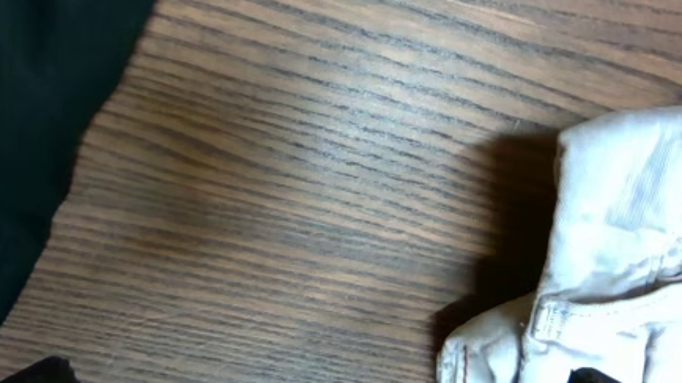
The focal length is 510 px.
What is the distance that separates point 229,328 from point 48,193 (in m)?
0.064

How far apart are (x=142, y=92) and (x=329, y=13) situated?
5.8 cm

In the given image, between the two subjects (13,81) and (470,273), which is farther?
(470,273)

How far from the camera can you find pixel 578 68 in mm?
162

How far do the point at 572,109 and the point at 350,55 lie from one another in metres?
0.072

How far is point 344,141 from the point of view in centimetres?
15.3

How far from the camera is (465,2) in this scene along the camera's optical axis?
0.155 m

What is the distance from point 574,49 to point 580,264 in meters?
0.068

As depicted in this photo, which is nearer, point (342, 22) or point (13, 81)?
point (13, 81)

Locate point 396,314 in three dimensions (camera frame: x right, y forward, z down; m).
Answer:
(0.017, 0.159, 0.038)

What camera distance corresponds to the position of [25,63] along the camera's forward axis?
0.129 meters

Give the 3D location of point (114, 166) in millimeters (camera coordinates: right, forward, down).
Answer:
(-65, 144, -7)

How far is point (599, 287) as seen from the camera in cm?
13.8

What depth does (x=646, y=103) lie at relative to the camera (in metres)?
0.166

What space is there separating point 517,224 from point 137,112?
4.70 inches

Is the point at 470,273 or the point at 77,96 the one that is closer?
the point at 77,96

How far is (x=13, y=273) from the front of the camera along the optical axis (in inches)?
5.43

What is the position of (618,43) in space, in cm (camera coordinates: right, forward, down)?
(8.6, 16.3, -4.6)

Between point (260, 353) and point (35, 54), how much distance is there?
0.340 ft

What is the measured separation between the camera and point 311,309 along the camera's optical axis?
15.5 cm

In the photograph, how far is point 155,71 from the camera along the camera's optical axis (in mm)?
144
